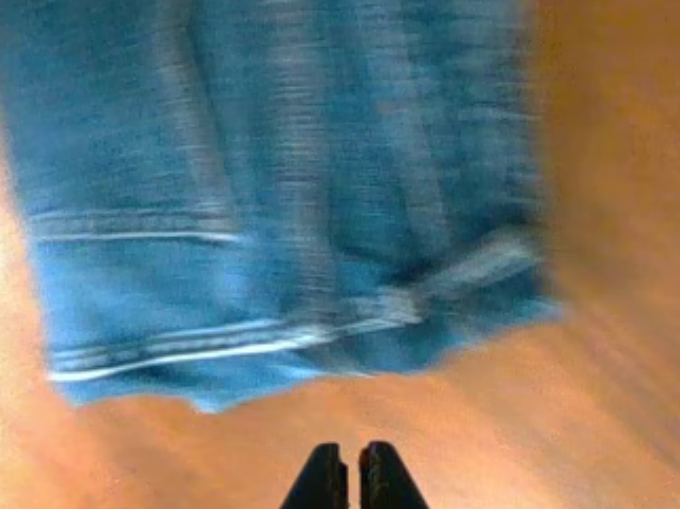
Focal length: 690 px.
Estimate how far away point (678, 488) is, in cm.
31.5
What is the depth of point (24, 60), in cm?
27.4
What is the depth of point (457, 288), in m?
0.258
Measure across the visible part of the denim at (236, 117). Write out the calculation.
True span ≈ 21.0 cm
Opposite edges: (5, 140), (522, 89)
Span in pixels = √((522 − 5)² + (140 − 89)²) = 520 px
